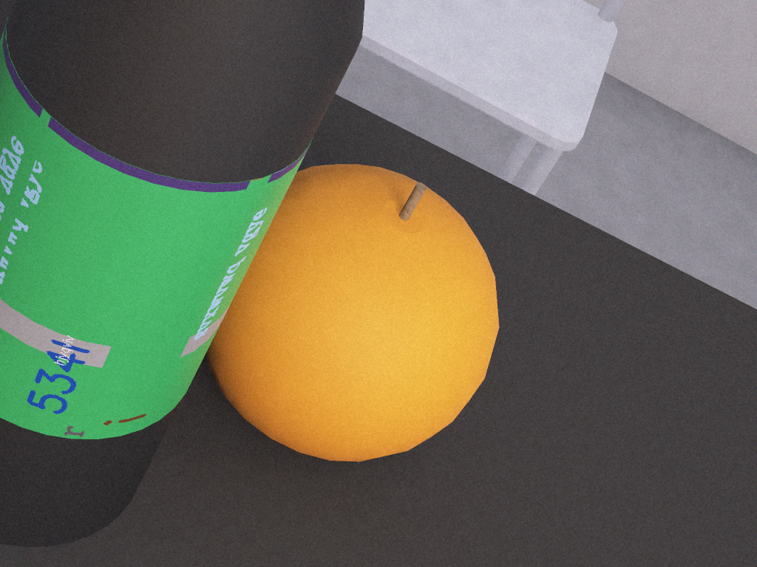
Query: The spot at [507, 207] is less than 100cm from camera, true? Return a boolean.
Result: True
Query: How much deeper does the spot at [690, 285] sit in the image than the spot at [265, 249]?
Result: 15.3cm.
Query: Quick one: depth of the spot at [185, 469]?
Result: 38.2cm.
Query: Using depth, how far is the spot at [582, 515] from the spot at [70, 234]?
Result: 19.2cm.
Query: Estimate, in the real 3D scene, the distance from the spot at [185, 469] to the spot at [513, 477].
Result: 9.3cm.
Query: The spot at [507, 207] is how far from the spot at [265, 249]?
Result: 15.8cm.
Query: For this photo, is the spot at [513, 477] or the spot at [70, 234] closer to the camera?
Result: The spot at [70, 234].
